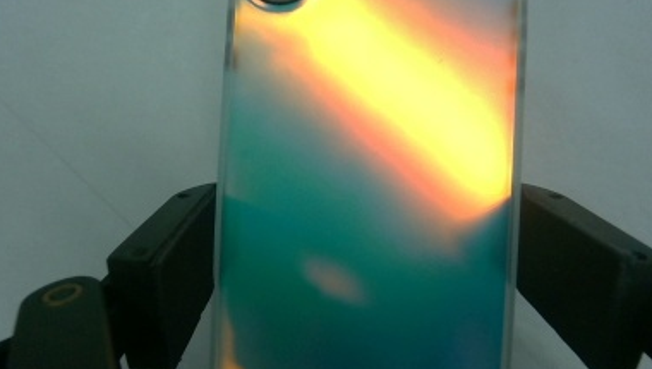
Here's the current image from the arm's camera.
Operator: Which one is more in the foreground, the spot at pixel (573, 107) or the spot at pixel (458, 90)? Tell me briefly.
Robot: The spot at pixel (458, 90), by the look of it.
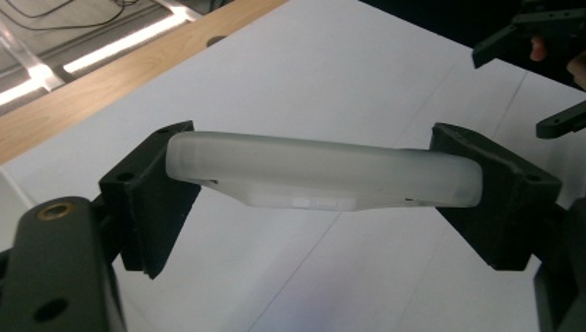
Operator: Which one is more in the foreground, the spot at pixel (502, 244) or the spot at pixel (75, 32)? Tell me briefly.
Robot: The spot at pixel (502, 244), by the look of it.
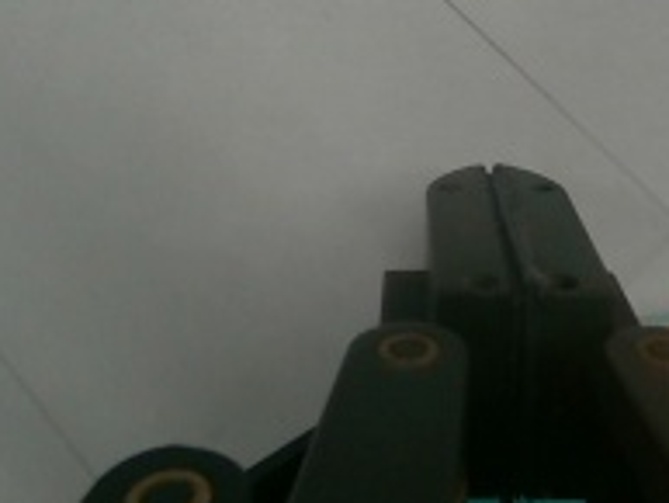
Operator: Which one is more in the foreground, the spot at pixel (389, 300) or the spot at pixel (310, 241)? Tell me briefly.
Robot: The spot at pixel (389, 300), by the look of it.
